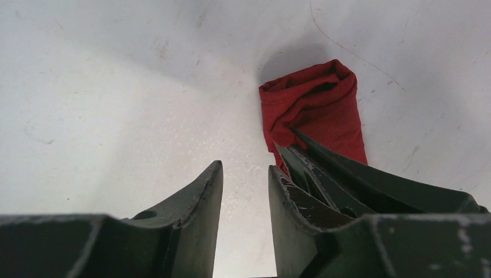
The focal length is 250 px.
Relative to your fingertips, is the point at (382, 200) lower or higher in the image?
The point at (382, 200) is lower in the image.
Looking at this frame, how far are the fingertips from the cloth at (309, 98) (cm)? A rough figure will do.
8 centimeters, roughly.
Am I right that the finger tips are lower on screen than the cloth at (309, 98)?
Yes.
